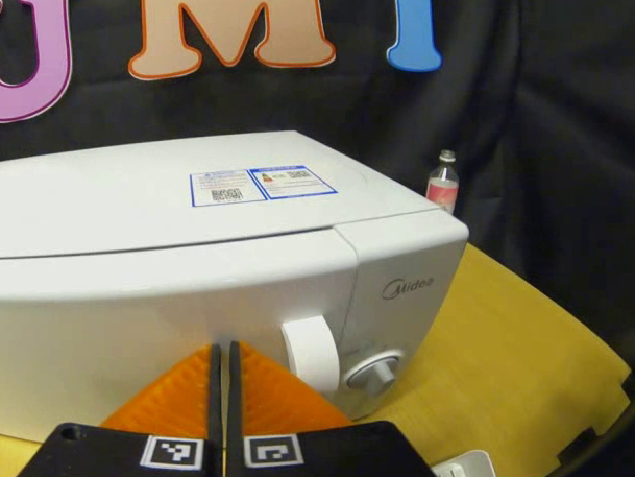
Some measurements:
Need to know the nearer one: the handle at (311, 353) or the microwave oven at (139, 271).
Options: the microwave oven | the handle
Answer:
the microwave oven
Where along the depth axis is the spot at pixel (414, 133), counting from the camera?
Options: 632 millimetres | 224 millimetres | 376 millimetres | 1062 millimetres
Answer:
632 millimetres
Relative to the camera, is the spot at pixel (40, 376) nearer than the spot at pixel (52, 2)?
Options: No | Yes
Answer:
Yes
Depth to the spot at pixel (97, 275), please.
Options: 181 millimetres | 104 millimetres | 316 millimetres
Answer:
104 millimetres
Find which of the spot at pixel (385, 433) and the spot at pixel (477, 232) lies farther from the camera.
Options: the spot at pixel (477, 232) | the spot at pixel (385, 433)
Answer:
the spot at pixel (477, 232)
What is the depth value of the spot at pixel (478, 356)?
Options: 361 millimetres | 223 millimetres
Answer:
361 millimetres
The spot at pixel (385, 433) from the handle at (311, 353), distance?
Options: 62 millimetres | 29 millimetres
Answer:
62 millimetres
